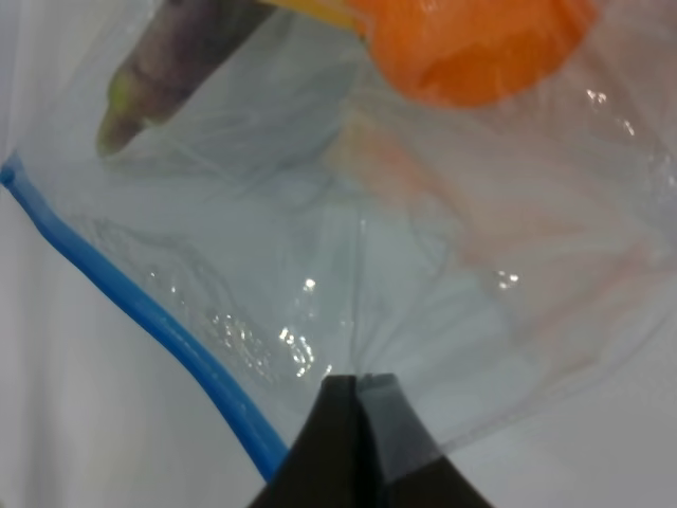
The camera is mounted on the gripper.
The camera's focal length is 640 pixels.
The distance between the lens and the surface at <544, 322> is 0.19 m.
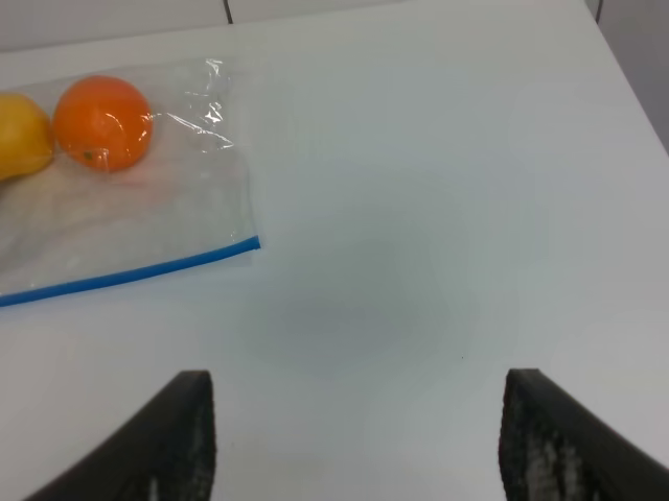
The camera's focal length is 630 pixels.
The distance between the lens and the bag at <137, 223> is 0.49 m.
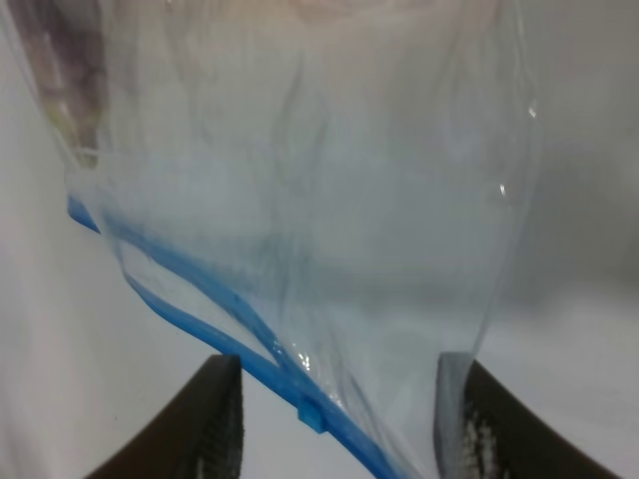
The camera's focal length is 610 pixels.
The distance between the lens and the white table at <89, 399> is 0.36 m.
